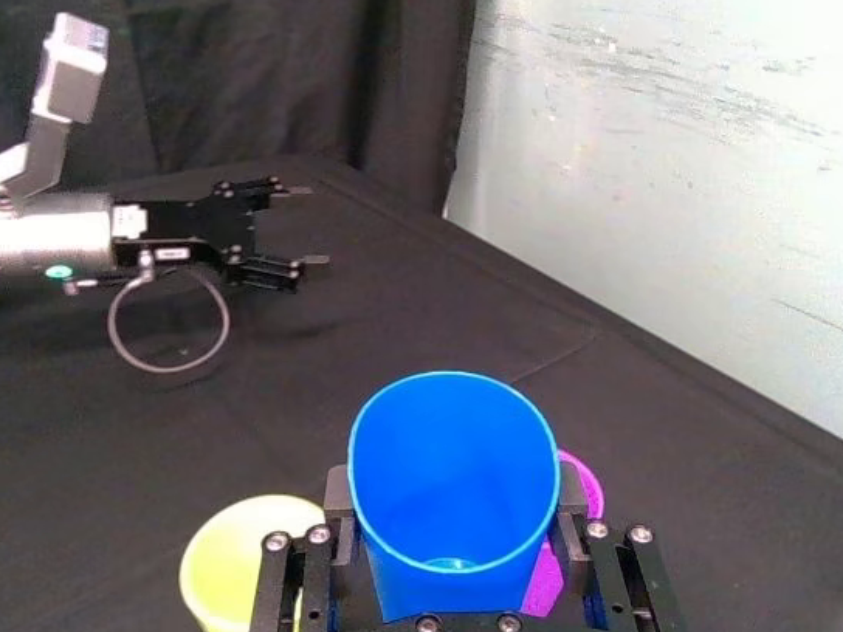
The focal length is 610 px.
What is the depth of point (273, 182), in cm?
49.5
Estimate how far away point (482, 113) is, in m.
1.03
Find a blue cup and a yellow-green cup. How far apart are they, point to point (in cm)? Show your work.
Blue cup: pixel (451, 490), depth ≈ 20.3 cm
Yellow-green cup: pixel (245, 559), depth ≈ 27.2 cm
Gap across the image ≈ 10.1 cm
Depth gap = 27.2 - 20.3 = 6.9 cm
Total distance = sqrt(gap across the image^2 + depth gap^2) = sqrt(10.1^2 + 6.9^2) = 12.2 cm
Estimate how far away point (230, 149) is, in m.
0.87
